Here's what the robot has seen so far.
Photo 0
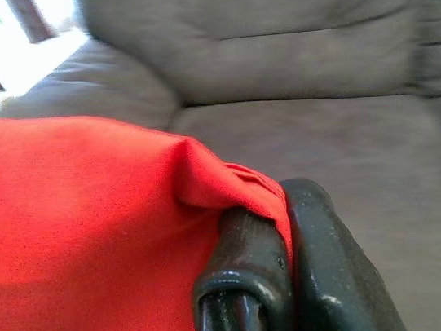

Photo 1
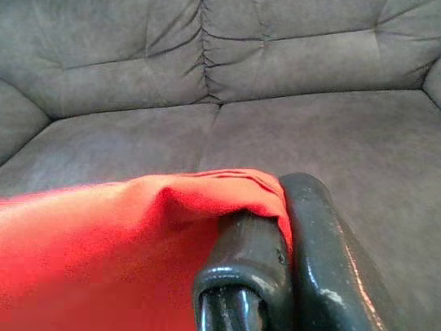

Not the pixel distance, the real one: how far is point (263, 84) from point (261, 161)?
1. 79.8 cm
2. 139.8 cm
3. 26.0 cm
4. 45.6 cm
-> 3.
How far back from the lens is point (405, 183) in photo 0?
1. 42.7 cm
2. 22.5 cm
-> 1.
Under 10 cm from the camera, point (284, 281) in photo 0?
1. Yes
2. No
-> 1.
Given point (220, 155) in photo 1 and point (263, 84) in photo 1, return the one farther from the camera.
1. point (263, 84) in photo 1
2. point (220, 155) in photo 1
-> 1.
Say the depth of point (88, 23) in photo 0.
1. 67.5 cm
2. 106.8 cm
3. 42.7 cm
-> 1.
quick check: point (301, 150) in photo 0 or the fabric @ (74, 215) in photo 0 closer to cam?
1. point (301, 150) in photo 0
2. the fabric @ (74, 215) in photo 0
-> 2.
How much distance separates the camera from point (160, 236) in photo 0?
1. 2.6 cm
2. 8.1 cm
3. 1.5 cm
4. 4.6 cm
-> 2.
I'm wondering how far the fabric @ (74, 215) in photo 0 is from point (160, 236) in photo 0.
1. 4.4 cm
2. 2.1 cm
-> 2.
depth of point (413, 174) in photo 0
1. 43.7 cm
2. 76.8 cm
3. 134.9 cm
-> 1.
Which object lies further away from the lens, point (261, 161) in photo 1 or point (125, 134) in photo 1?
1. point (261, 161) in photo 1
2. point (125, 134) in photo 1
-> 2.
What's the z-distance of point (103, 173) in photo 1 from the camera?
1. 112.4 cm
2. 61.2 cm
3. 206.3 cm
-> 2.
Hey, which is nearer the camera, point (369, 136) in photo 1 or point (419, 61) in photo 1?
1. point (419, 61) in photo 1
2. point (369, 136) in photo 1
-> 2.
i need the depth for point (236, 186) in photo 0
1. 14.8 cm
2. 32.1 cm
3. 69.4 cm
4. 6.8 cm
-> 4.
